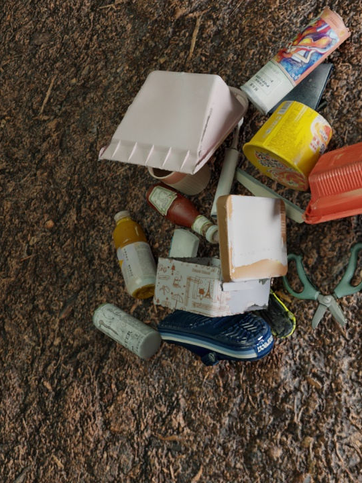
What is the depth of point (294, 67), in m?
1.105
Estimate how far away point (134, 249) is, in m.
1.205
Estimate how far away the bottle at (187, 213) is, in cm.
119.5
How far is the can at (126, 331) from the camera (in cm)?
120.2
